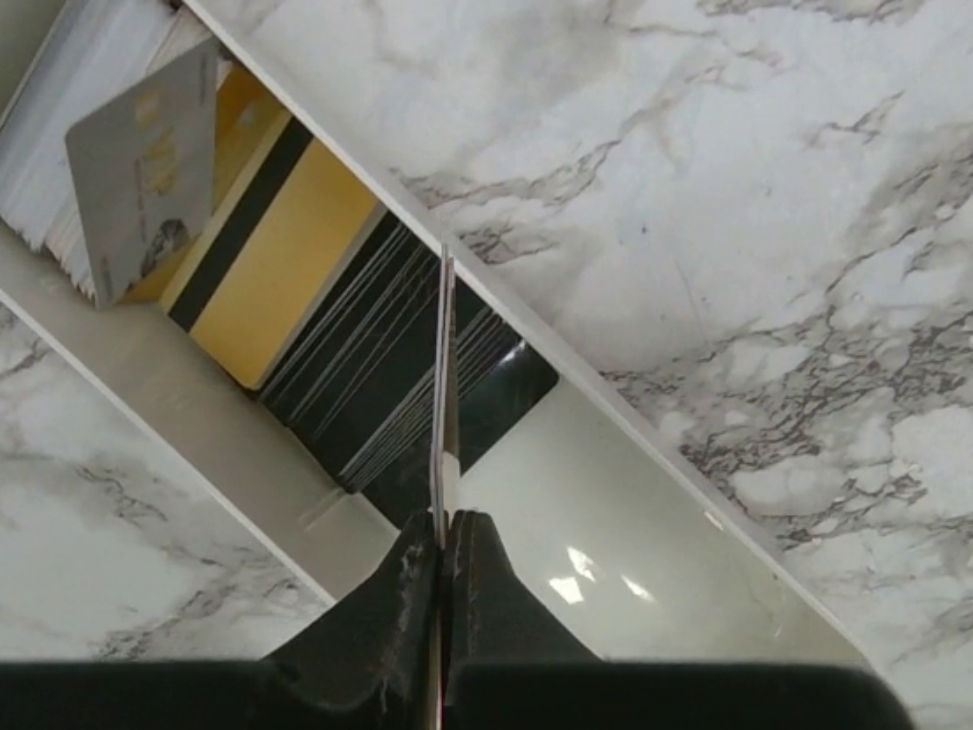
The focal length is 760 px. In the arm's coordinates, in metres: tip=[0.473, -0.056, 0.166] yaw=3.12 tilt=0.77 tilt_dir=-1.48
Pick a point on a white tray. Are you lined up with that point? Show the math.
White tray: pixel (641, 562)
Spot straight below the gripper: (506, 441)
Gap right in the picture: about 0.051 m
Gap up in the picture: about -0.046 m
Picture right, in the arm's axes = (cos(yaw), sin(yaw)) = (cos(3.12), sin(3.12)) = (-1.000, 0.022)
Picture up, in the arm's axes = (-sin(yaw), cos(yaw)) = (-0.022, -1.000)
Move = gap right * picture right + gap up * picture up = 0.051 * (-1.000, 0.022) + (-0.046) * (-0.022, -1.000) = (-0.050, 0.047) m
Goal = tip + move = (0.473, -0.056) + (-0.050, 0.047) = (0.423, -0.009) m
Distance to move = sqrt((-0.050)^2 + 0.047^2) = 0.069 m
Lined up (within 0.02 m)? 0.069 >= 0.02, so no
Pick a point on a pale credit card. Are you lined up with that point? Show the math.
Pale credit card: pixel (139, 145)
Spot straight below the gripper: (506, 441)
Gap right in the picture: about -0.095 m
Gap up in the picture: about 0.090 m
Picture right, in the arm's axes = (cos(yaw), sin(yaw)) = (cos(3.12), sin(3.12)) = (-1.000, 0.022)
Picture up, in the arm's axes = (-sin(yaw), cos(yaw)) = (-0.022, -1.000)
Move = gap right * picture right + gap up * picture up = -0.095 * (-1.000, 0.022) + 0.090 * (-0.022, -1.000) = (0.093, -0.092) m
Goal = tip + move = (0.473, -0.056) + (0.093, -0.092) = (0.566, -0.148) m
Distance to move = sqrt(0.093^2 + (-0.092)^2) = 0.131 m
Lined up (within 0.02 m)? 0.131 >= 0.02, so no
